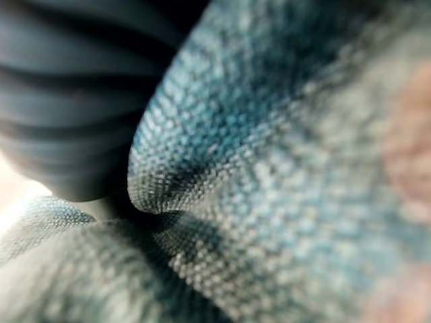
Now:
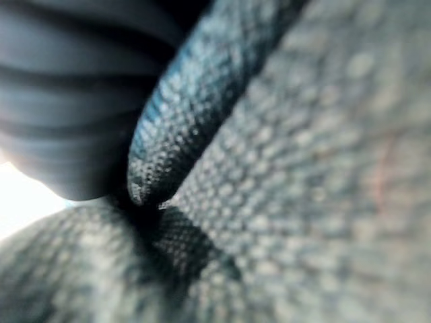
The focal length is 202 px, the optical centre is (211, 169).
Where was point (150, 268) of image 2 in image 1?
on the gripper
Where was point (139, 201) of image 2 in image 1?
on the gripper
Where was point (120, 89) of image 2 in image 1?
on the gripper
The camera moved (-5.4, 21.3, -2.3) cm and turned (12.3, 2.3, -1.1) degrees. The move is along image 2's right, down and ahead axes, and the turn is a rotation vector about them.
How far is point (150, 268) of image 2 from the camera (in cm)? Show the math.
Same point in image 1: it moves with the camera, so can't triangulate
Depth ≈ 4.9 cm
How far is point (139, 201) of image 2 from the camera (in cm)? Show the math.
Same point in image 1: it moves with the camera, so can't triangulate
Depth ≈ 6.8 cm
